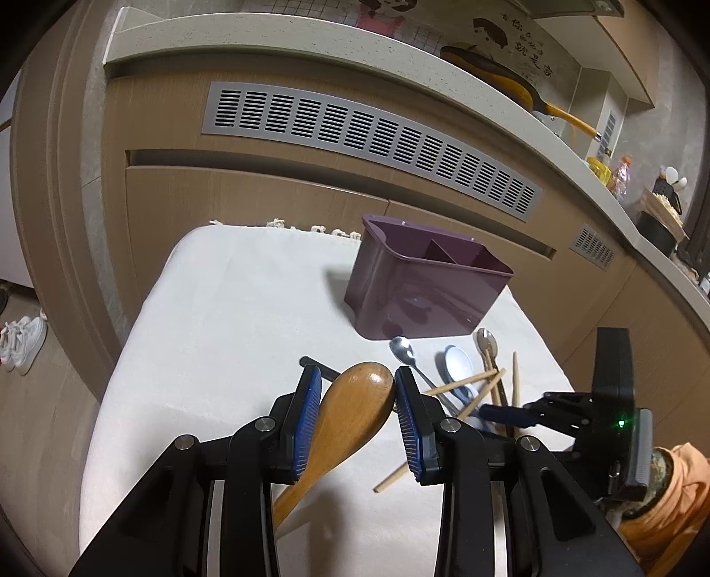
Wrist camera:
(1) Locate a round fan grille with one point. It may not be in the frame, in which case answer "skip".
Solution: skip
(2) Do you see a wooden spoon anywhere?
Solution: yes
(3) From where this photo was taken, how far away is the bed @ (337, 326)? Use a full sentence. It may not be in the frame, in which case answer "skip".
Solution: skip
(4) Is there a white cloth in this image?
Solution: yes
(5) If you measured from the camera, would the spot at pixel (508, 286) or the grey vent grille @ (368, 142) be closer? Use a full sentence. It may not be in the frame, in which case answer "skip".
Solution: Weighing the spot at pixel (508, 286) against the grey vent grille @ (368, 142) for camera distance, the nearer is the grey vent grille @ (368, 142).
